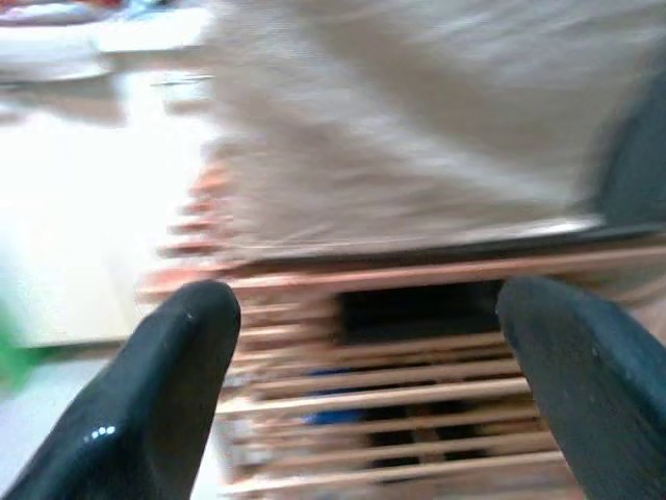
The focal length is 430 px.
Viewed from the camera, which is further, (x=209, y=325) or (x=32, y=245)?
(x=32, y=245)

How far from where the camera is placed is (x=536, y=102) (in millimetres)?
307

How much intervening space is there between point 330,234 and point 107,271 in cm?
79.0

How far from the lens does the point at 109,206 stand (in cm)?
87.5

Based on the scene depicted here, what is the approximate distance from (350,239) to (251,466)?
0.505m

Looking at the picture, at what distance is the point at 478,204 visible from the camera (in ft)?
1.164

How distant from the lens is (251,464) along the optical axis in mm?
685

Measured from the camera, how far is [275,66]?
0.286 m

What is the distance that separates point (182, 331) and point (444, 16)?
0.895 ft

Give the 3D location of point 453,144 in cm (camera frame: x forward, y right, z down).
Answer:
(32.3, 8.9, -8.0)

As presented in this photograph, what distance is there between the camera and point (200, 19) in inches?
10.81

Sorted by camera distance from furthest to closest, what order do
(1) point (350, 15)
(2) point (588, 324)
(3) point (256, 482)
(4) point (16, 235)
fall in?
(4) point (16, 235)
(3) point (256, 482)
(1) point (350, 15)
(2) point (588, 324)

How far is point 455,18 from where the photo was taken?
27.0cm

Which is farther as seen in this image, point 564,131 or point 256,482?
point 256,482

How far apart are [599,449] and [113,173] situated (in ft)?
3.047

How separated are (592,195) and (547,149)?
0.236ft

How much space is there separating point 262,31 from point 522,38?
0.171 metres

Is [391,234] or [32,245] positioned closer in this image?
[391,234]

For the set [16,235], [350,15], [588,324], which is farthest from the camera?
[16,235]

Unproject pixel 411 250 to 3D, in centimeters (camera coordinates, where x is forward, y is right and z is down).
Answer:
(37.5, 6.6, 0.1)

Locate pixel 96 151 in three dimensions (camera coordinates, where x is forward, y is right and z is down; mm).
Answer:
(819, -465, -190)

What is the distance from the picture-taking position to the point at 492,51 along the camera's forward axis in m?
0.283

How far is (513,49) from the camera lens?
28.3cm
